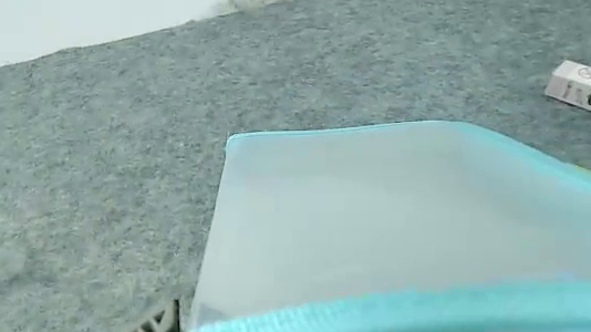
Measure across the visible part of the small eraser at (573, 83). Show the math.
Real span ≈ 2.3 cm
Opposite edges: (567, 101), (580, 64)
Apparent span = √((580 - 567)² + (101 - 64)²) = 39 px
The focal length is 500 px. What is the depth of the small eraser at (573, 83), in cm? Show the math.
Distance = focal length · real span / apparent span = 500 · 2.3 / 39 = 29.5 cm
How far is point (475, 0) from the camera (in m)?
0.395
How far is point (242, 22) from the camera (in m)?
0.437
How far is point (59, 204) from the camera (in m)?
0.322
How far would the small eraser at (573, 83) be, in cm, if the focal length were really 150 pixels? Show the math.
Distance = focal length · real span / apparent span = 150 · 2.3 / 39 = 8.8 cm
